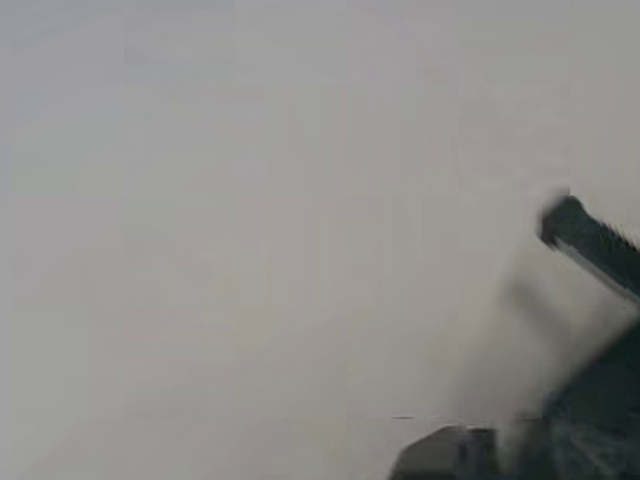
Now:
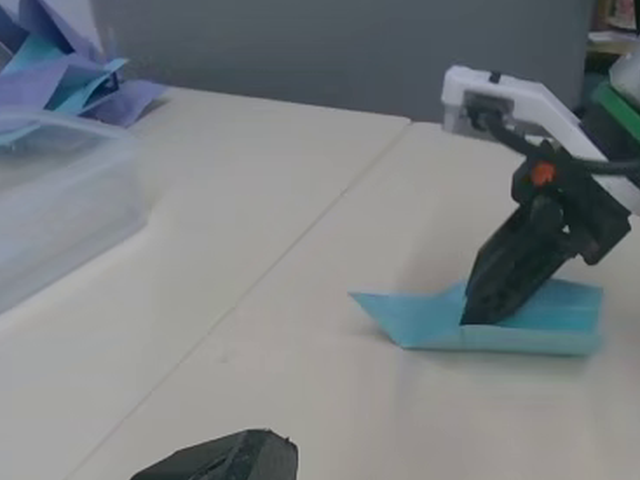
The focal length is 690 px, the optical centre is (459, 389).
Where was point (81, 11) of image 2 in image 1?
out of view
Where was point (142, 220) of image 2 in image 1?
out of view
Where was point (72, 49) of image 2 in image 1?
out of view
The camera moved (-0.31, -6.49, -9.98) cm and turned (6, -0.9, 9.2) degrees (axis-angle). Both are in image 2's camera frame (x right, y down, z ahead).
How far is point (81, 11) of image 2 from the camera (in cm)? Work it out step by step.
Same point in image 1: out of view, so can't triangulate
Estimated depth ≈ 75.4 cm
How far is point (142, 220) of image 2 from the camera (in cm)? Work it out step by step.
Same point in image 1: out of view, so can't triangulate
Estimated depth ≈ 51.3 cm
